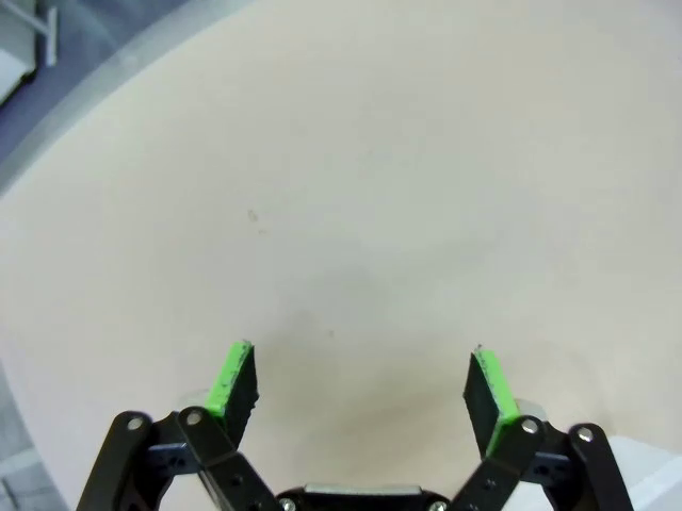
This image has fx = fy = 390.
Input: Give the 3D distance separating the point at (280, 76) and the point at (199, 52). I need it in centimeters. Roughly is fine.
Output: 8 cm
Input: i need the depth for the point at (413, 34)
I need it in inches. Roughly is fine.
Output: 10 in
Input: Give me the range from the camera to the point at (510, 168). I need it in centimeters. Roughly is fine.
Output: 23 cm
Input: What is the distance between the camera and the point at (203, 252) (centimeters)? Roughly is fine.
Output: 25 cm
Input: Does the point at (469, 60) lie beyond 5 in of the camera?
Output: Yep
